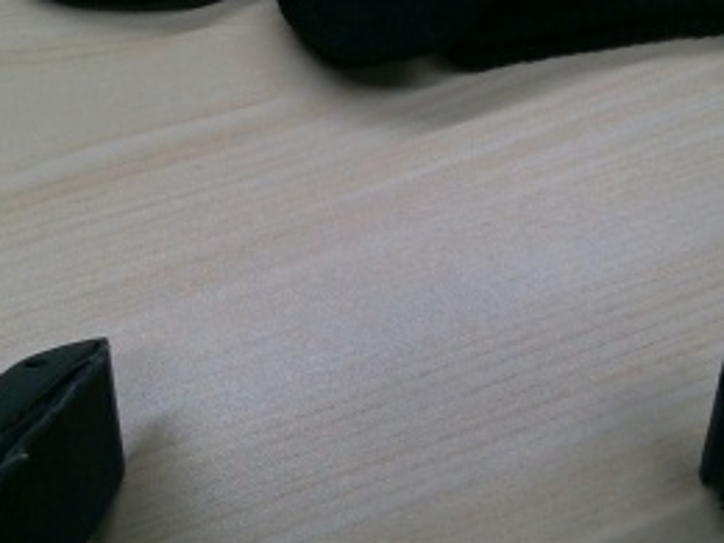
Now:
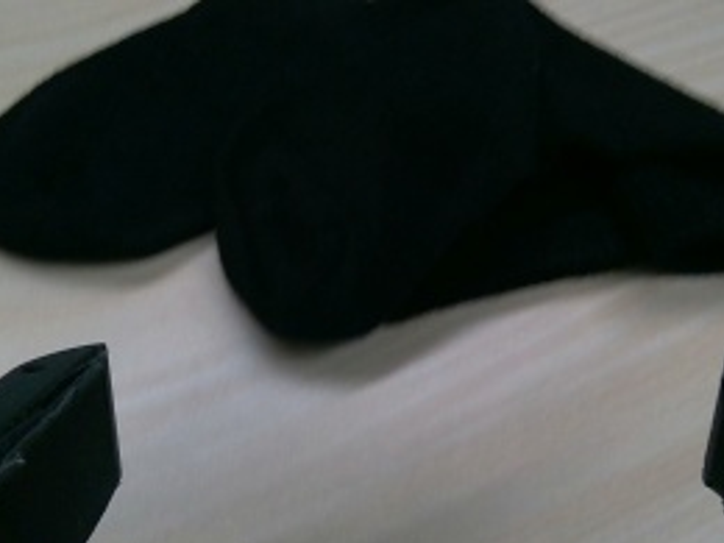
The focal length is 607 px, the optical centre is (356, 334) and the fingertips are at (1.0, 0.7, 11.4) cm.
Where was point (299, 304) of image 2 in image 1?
[361, 32]
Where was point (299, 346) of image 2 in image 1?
[362, 85]
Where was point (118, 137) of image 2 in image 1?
out of view
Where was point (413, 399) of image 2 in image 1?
[493, 144]
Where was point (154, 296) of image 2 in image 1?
[203, 37]
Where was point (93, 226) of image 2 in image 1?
out of view
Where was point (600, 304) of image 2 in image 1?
out of view
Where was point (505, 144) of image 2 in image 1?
out of view
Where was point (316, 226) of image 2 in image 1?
out of view
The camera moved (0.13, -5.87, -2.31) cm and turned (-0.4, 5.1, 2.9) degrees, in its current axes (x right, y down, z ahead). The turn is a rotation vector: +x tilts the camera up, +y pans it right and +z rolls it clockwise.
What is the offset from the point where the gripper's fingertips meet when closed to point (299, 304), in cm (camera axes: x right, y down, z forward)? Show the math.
Same point in image 1: (361, 32)
Lens distortion: small
Corrected for the turn = (361, 32) rotated by (0.4, -5.1, -2.9) degrees = (291, 27)
Shift in y = 27 - 304 = -277 px
Pixels from centre = 27 - 334 = -307 px
Depth = (focal length * move down - pixels from centre * move ahead) / shift = (607 * (-5.87) - (-307) * (-2.31)) / (-277) = (-3563.09 - 709.17) / (-277) = -4272.26 / (-277) = 15.4 cm
Right of the camera = (x - centre x) * depth / focal length = (299 - 356) * 15.4 / 607 = -1.4 cm
Down from the camera = (y - centre y) * depth / focal length = (304 - 334) * 15.4 / 607 = -0.8 cm
From the fingertips = (right, down, depth) - fingertips = (-1.4, -0.8, 15.4) - (1.0, 0.7, 11.4) = (-2.4, -1.5, 4.0) cm
Between the fingers? no
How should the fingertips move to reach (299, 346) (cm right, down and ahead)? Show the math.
Same point in image 1: (362, 85)
Lens distortion: small
Corrected for the turn = (362, 85) rotated by (0.4, -5.1, -2.9) degrees = (295, 80)
Shift in y = 80 - 346 = -266 px
Pixels from centre = 80 - 334 = -254 px
Depth = (focal length * move down - pixels from centre * move ahead) / shift = (607 * (-5.87) - (-254) * (-2.31)) / (-266) = (-3563.09 - 586.74) / (-266) = -4149.83 / (-266) = 15.6 cm
Right of the camera = (x - centre x) * depth / focal length = (299 - 356) * 15.6 / 607 = -1.5 cm
Down from the camera = (y - centre y) * depth / focal length = (346 - 334) * 15.6 / 607 = 0.3 cm
From the fingertips = (right, down, depth) - fingertips = (-1.5, 0.3, 15.6) - (1.0, 0.7, 11.4) = (-2.5, -0.4, 4.2) cm
Between the fingers? no
